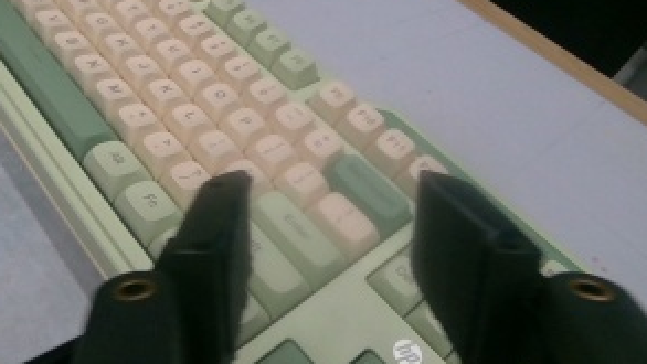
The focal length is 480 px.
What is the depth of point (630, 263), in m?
0.259
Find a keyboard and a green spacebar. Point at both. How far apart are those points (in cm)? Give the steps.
Keyboard: at (151, 91), depth ≈ 20.6 cm
Green spacebar: at (67, 109), depth ≈ 19.0 cm
Offset in the image plane ≈ 3.0 cm
Depth offset = 20.6 - 19.0 = 1.6 cm
Straight-line distance = √(offset in the image plane² + depth offset²) = √(3.0² + 1.6²) = 3.4 cm
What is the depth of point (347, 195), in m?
0.194
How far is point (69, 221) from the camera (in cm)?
18.0
